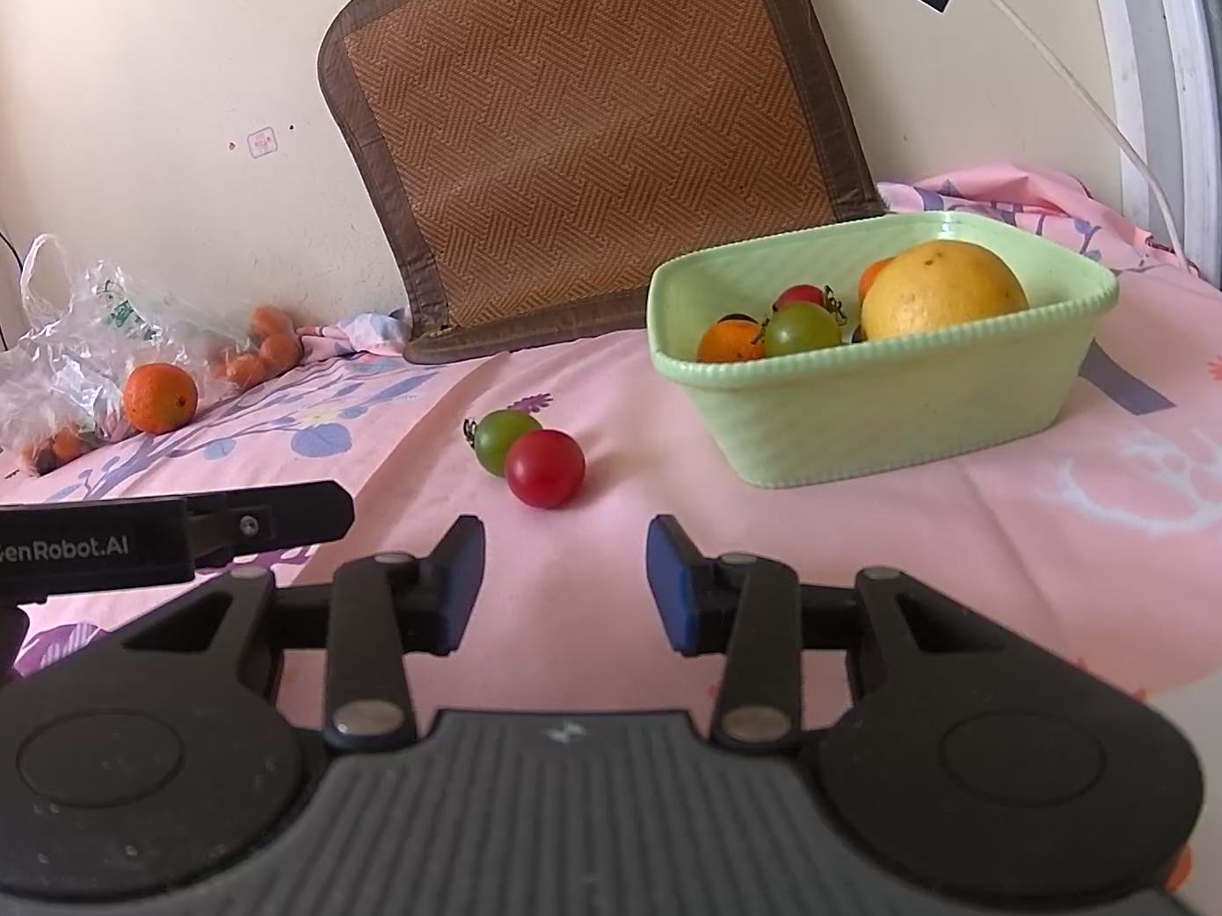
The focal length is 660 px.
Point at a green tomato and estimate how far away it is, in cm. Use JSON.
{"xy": [500, 427], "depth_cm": 26.5}
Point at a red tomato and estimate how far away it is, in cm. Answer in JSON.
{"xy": [544, 468], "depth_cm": 23.4}
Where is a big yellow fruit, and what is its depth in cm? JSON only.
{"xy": [935, 285], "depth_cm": 18.4}
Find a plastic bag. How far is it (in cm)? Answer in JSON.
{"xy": [47, 400], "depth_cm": 51.5}
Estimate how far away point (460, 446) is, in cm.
31.5
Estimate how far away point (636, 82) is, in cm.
44.4
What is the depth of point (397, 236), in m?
0.551
